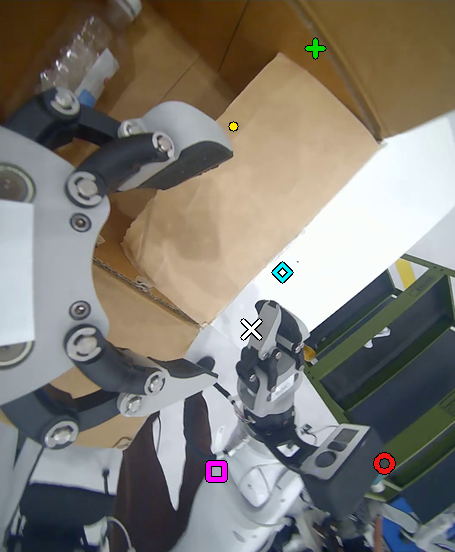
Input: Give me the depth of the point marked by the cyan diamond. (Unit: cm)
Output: 38.9
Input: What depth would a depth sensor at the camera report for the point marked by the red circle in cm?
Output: 14.6
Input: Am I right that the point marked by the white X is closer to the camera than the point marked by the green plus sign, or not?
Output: No.
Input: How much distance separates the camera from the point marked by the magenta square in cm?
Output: 28.2
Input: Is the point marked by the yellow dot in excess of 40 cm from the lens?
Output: No.
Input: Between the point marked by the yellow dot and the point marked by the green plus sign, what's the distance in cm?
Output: 8.2
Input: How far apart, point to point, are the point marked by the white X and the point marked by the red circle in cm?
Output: 28.9
